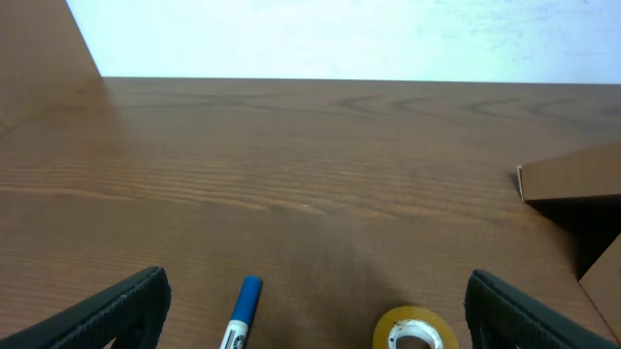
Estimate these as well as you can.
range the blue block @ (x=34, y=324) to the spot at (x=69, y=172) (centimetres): not in view
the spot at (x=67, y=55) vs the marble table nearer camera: not in the image
yellow tape roll position in the image: (x=415, y=329)
blue-capped marker in frame: yes
the spot at (x=571, y=205) vs the spot at (x=263, y=129) farther: spot at (x=263, y=129)
